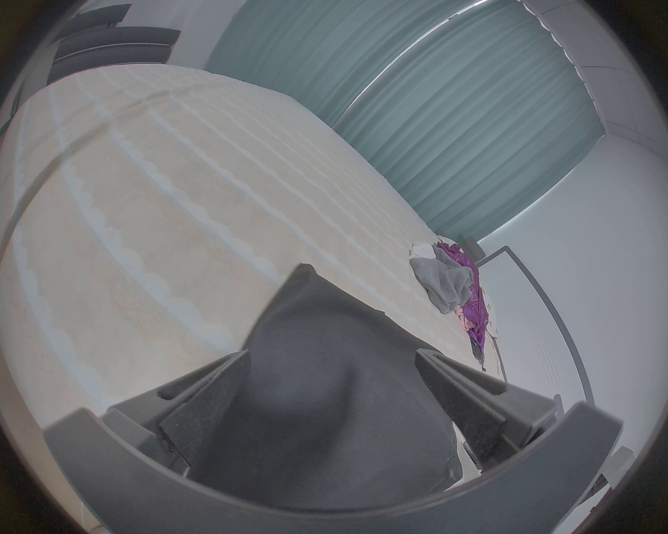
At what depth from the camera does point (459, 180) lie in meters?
1.232

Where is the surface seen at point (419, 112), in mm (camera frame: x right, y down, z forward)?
(646, -1167, 1010)

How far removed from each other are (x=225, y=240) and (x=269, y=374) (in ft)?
0.398

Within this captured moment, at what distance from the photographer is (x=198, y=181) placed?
0.158m

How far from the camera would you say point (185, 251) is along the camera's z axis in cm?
12.0

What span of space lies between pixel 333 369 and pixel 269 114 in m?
0.638

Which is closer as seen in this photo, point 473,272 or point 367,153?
point 473,272

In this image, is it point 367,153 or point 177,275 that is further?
point 367,153

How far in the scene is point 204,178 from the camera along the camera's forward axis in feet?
0.544

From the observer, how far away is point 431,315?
370 millimetres

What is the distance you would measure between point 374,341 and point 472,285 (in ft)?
1.778

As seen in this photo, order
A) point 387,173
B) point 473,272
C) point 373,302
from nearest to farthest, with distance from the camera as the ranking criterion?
point 373,302
point 473,272
point 387,173

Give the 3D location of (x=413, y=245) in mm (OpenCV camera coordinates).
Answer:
(250, -69, 537)

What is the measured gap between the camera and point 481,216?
1.348 m

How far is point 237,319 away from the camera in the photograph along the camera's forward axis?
0.124 meters

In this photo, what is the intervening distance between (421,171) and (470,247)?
84.3 centimetres

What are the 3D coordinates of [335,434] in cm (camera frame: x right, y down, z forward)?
(0.1, 12.5, 10.5)

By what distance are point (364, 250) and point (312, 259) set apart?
0.132 metres

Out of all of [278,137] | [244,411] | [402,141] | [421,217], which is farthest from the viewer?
[421,217]

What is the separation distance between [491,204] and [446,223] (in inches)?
18.34

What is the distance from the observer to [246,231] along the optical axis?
17.3 cm

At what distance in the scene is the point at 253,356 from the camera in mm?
108

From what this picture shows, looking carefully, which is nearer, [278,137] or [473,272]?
[278,137]
